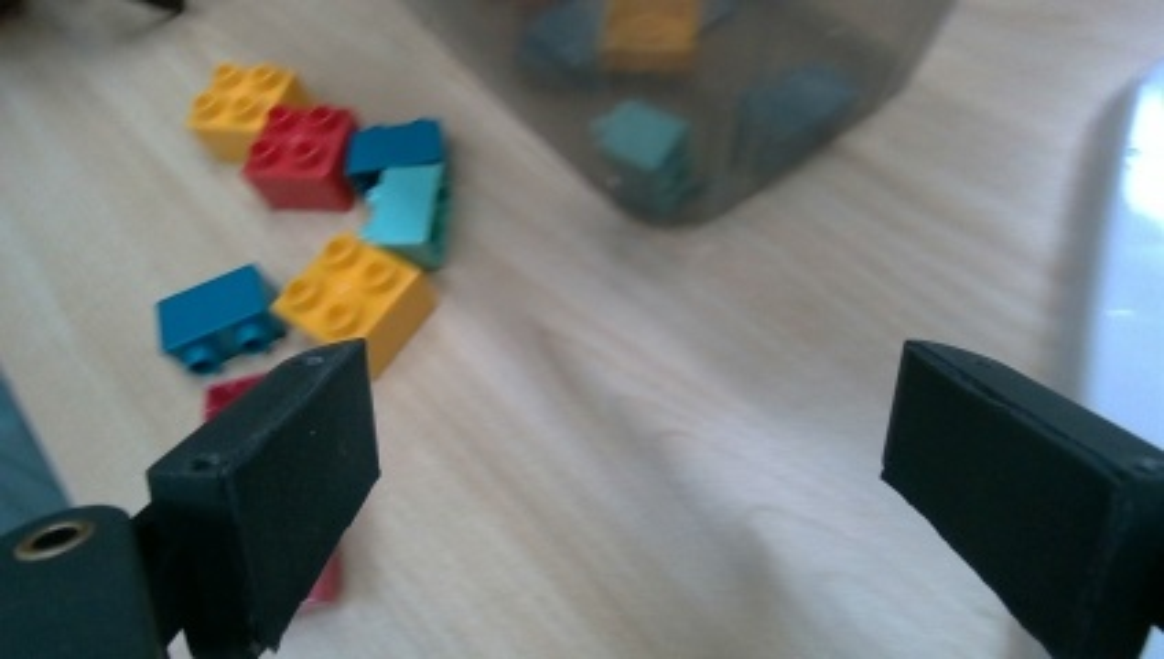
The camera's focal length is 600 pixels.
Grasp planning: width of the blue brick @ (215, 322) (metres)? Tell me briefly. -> My estimate is 0.032 meters.
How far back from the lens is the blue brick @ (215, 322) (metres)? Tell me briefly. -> Roughly 0.174 meters from the viewpoint.
